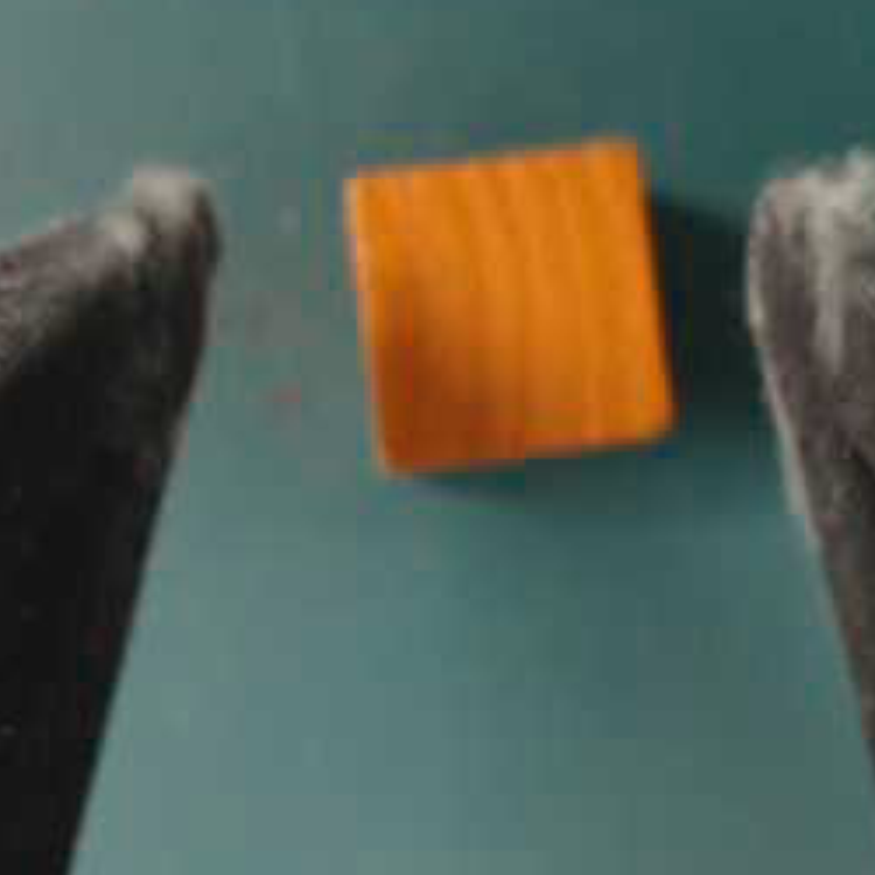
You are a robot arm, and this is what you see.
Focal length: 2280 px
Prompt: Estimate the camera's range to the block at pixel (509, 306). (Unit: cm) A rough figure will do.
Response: ~19 cm.

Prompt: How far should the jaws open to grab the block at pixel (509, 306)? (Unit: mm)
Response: ~24 mm.

